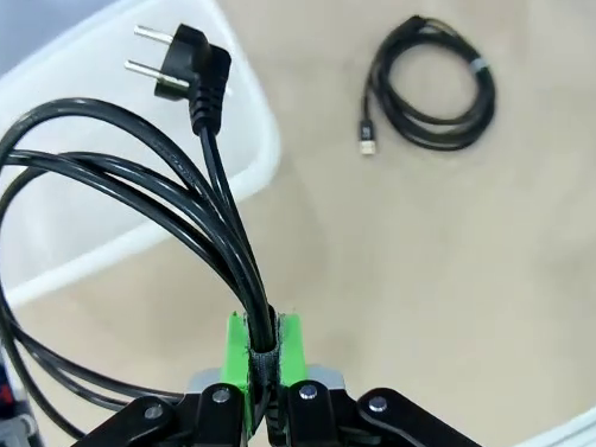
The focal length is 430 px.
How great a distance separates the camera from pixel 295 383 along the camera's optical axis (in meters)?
0.11

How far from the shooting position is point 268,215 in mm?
419

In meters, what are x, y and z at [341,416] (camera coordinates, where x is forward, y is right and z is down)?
(0.103, 0.012, 0.050)

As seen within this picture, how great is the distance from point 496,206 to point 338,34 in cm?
24.3

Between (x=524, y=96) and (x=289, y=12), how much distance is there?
0.27 metres

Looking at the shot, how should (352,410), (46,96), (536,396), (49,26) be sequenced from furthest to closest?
(49,26)
(46,96)
(536,396)
(352,410)

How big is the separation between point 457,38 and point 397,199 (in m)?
0.19

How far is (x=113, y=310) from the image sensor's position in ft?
1.40

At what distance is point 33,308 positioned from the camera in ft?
1.43

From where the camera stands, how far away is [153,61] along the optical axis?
0.43 m

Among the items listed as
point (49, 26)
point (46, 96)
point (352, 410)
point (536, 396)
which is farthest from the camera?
point (49, 26)

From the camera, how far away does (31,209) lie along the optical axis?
17.19 inches

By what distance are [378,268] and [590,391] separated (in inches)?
11.06

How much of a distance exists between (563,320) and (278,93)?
1.243 feet

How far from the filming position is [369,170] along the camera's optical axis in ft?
1.36

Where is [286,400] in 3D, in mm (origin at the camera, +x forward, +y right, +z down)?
(107, -2, 46)

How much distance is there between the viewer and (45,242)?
43.1 cm

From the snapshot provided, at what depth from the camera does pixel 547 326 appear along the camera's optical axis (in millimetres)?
378

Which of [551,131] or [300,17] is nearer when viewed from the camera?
[551,131]

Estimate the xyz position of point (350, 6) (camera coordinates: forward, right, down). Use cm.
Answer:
(43.6, 6.2, -24.1)

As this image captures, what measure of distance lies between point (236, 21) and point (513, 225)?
0.37 m

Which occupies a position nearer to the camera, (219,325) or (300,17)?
(219,325)

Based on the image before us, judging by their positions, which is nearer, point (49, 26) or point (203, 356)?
point (203, 356)
